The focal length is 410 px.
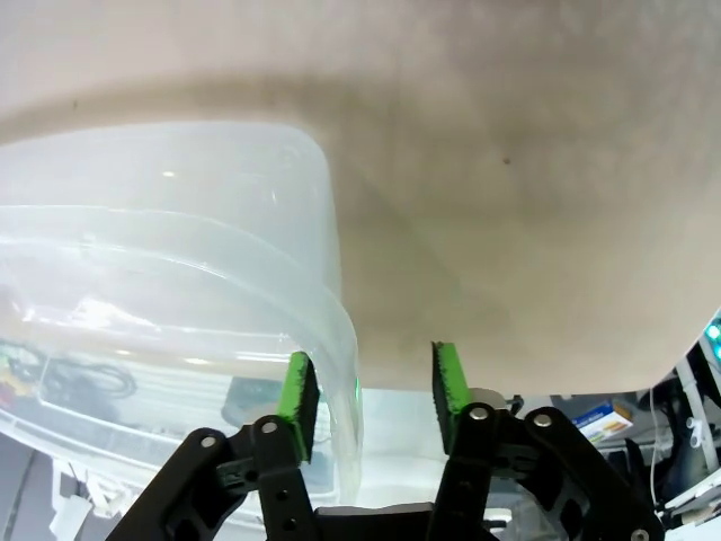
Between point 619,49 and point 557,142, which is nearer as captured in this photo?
point 619,49

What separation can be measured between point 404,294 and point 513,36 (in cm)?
13.3

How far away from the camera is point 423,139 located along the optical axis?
14.9 centimetres

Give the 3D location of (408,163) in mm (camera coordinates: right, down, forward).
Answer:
(19, -46, 157)

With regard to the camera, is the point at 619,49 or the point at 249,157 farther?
the point at 249,157

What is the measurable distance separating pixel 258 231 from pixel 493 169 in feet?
0.35

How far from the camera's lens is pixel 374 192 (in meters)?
0.17

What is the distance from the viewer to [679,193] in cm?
14.7

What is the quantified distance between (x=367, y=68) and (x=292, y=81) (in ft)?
0.09

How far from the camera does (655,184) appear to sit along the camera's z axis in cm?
14.6

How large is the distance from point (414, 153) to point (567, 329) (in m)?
0.14

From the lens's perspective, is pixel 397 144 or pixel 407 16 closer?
pixel 407 16

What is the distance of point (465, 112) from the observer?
139 mm

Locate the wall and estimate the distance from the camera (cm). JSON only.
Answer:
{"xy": [338, 282], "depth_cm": 20.6}

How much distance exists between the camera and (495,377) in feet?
0.84

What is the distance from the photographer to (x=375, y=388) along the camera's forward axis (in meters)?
0.28

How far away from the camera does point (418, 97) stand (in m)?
0.14

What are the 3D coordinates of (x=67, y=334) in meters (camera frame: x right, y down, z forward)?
(-0.227, 0.042, 0.257)
